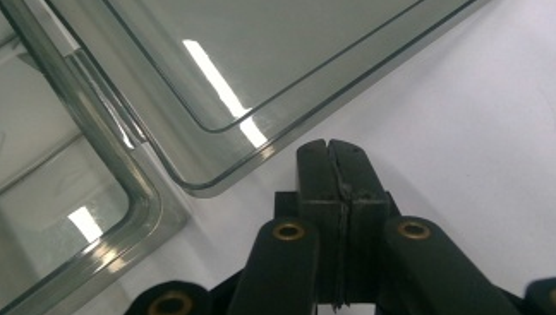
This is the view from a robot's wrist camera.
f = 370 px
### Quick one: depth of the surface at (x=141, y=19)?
13.5 cm

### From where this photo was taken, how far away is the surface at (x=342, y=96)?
12.3 cm

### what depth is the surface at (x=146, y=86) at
12.9 cm

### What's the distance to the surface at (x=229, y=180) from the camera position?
12.1 cm

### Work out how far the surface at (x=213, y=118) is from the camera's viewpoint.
12.5 cm

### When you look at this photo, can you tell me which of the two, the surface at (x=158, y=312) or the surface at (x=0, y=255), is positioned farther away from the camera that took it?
The surface at (x=0, y=255)

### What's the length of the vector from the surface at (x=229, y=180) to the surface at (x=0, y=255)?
7.5 cm

